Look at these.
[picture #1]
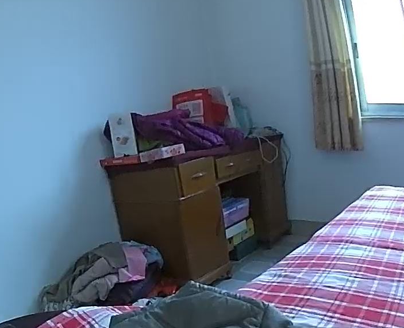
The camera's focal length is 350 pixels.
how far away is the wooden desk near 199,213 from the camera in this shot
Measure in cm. 184 cm
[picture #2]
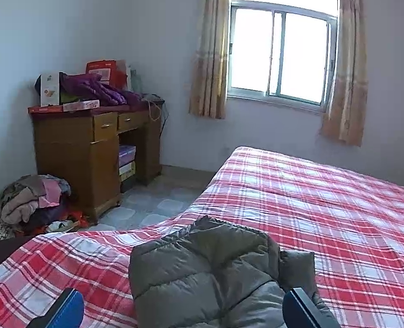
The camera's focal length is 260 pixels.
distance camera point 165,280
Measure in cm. 21 cm
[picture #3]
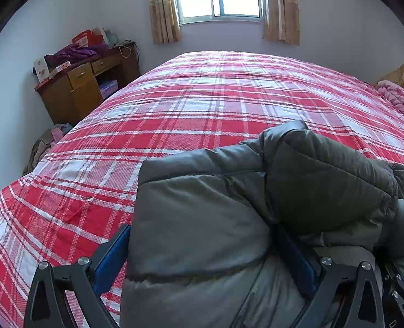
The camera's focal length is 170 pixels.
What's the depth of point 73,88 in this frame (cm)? 95 cm
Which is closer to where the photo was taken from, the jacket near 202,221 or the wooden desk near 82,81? The jacket
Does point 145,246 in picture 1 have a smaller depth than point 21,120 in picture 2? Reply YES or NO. NO
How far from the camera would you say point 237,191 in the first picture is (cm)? 238 cm
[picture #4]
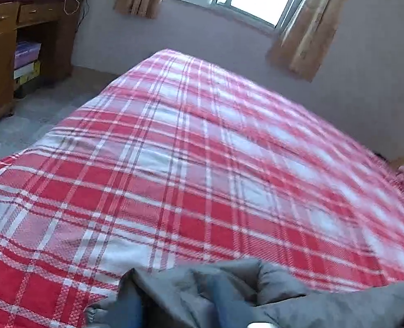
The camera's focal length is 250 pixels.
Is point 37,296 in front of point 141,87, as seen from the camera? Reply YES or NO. YES
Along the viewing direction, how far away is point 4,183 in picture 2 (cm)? 136 cm
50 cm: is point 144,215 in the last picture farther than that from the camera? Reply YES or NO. NO
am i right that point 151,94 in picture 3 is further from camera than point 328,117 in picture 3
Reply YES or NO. YES
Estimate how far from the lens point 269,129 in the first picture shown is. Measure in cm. 255 cm
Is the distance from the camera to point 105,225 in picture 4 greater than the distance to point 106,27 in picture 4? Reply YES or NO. NO
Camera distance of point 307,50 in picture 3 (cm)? 126 cm
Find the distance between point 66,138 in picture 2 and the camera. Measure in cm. 151 cm
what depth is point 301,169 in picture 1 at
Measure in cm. 252 cm
